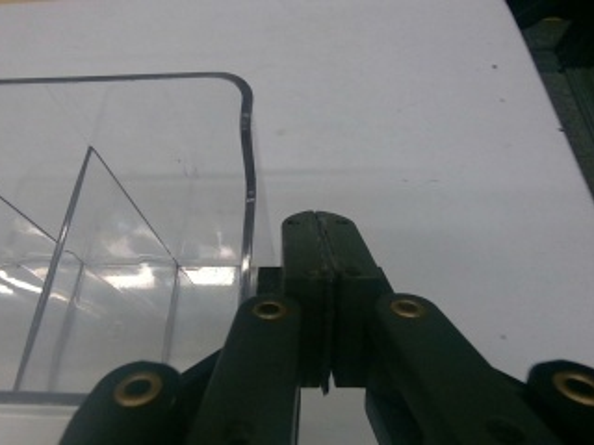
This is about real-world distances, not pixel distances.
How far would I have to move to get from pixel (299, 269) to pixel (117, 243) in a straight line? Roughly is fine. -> 126 millimeters
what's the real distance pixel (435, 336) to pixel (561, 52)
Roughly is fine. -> 1347 millimeters
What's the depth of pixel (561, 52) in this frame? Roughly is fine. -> 1118 millimeters
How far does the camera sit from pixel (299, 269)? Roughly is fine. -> 81 millimeters
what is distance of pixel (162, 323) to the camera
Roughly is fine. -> 160 millimeters
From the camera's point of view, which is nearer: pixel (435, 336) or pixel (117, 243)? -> Pixel (435, 336)
